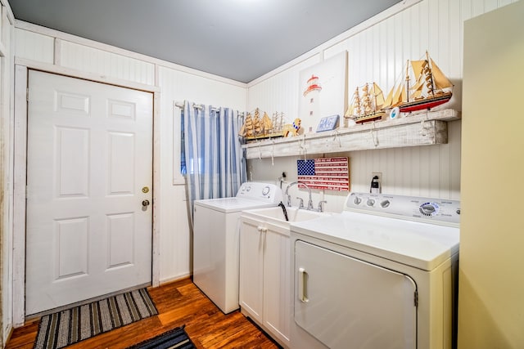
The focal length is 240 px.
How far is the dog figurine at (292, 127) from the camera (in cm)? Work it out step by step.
Edges: (295, 118), (295, 135)
True size: about 17.4 cm
Size in pixels = 135 - 118 = 17 px
Depth = focal length * true size / size in pixels = 240 * 17.4 / 17 = 245.6 cm
